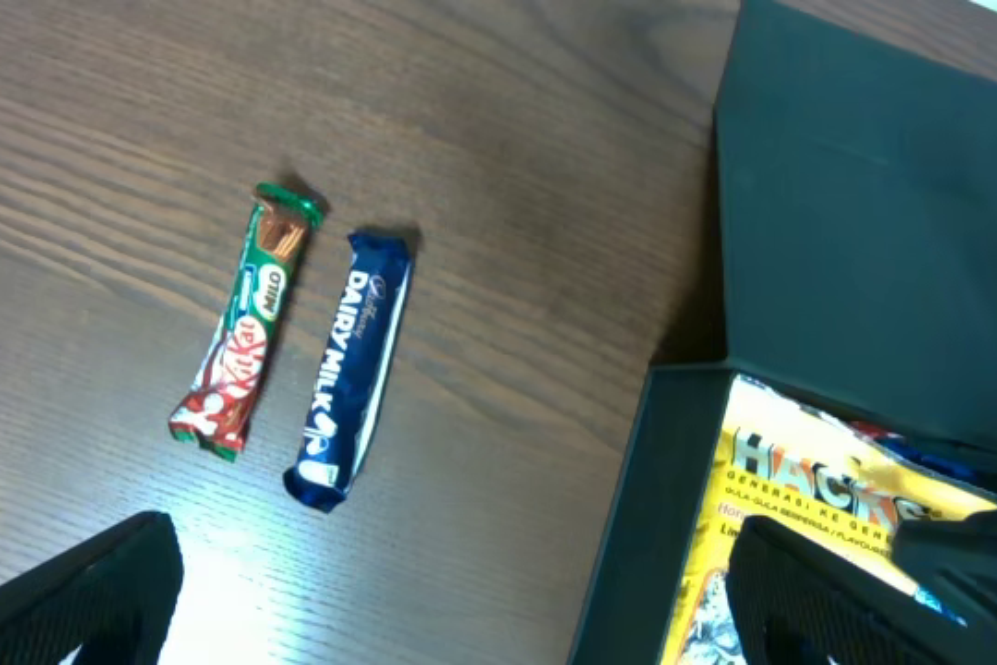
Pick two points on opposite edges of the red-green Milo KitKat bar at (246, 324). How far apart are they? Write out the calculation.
Actual size ~ 13.7 cm
Endpoints: (201, 445), (296, 194)
Size in pixels = sqrt((296 - 201)**2 + (445 - 194)**2) = 268 px
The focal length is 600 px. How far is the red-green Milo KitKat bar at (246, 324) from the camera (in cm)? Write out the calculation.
Depth = focal length * actual size / size in pixels = 600 * 13.7 / 268 = 30.7 cm
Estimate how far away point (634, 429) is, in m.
0.341
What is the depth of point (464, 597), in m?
0.327
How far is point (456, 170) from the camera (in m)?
0.341
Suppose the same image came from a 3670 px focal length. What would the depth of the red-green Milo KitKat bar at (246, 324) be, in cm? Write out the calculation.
Depth = focal length * actual size / size in pixels = 3670 * 13.7 / 268 = 187.6 cm
